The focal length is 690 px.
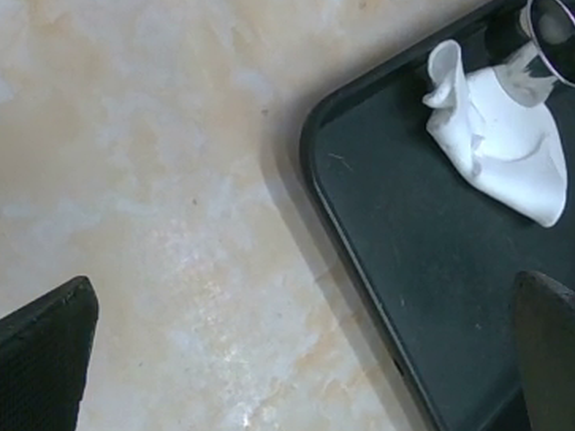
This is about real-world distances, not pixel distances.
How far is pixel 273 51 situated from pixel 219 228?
0.335ft

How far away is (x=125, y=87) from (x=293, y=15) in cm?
10.9

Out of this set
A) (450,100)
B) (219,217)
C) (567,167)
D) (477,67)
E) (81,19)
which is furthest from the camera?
(567,167)

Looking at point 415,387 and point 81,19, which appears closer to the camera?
point 81,19

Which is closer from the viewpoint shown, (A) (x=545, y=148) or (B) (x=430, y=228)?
(B) (x=430, y=228)

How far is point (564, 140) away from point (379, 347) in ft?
0.749

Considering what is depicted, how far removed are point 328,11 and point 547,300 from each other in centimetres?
29.2

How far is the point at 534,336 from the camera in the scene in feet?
0.437

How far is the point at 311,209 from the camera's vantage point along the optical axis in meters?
0.369

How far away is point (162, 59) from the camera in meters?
0.332

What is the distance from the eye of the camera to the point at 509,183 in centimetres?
43.4

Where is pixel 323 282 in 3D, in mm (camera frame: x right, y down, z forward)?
(20, 36, 368)

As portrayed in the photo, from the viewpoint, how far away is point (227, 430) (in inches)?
12.97

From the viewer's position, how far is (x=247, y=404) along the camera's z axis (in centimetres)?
33.6

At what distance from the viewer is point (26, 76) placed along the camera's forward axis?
0.296 meters

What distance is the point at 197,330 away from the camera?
0.327m

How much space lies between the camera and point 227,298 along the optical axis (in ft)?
1.104

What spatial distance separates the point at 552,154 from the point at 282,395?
0.836 ft

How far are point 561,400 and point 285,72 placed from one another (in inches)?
10.95

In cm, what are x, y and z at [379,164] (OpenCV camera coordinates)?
(5.4, -3.0, 39.8)

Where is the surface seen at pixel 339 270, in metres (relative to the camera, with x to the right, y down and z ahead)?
(0.029, 0.030, 0.375)

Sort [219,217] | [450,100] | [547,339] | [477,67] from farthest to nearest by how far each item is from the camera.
[477,67]
[450,100]
[219,217]
[547,339]

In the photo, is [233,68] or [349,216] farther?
[349,216]
